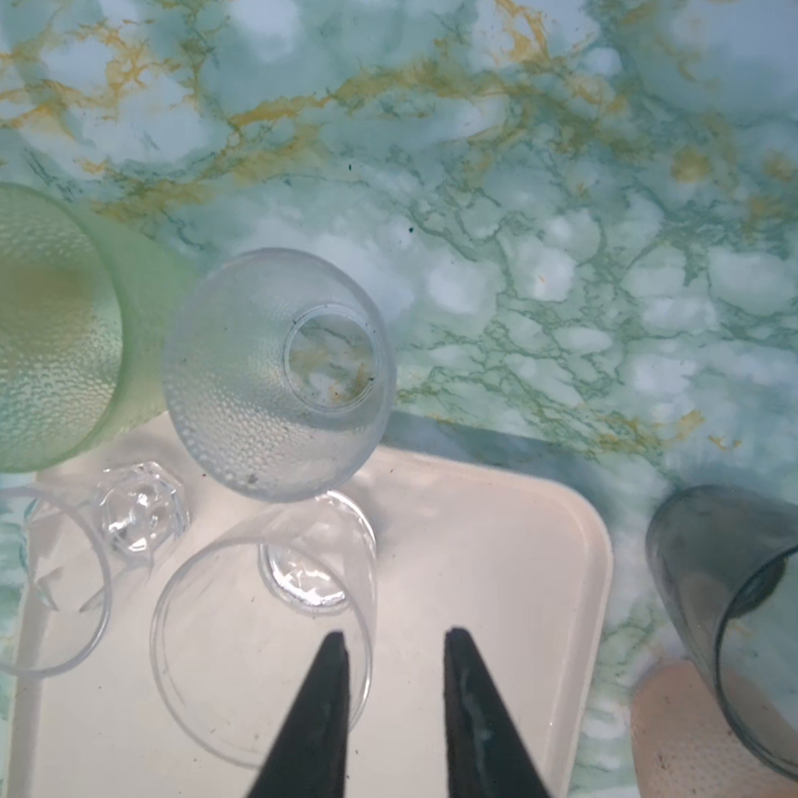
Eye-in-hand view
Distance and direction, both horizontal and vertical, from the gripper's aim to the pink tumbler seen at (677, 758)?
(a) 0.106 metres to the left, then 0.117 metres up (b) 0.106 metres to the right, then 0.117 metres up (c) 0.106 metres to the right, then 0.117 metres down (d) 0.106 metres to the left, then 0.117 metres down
(c) 0.106 metres to the right, then 0.117 metres down
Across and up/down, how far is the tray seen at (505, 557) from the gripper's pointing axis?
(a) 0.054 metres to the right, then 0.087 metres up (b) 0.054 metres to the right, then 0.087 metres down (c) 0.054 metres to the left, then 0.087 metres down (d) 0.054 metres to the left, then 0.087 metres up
(b) 0.054 metres to the right, then 0.087 metres down
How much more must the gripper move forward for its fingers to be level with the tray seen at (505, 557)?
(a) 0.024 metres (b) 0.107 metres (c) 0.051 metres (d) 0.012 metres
(b) 0.107 metres
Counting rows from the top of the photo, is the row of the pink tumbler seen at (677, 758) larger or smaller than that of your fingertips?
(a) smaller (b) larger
(b) larger
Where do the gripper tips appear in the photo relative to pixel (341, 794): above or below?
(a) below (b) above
(b) above
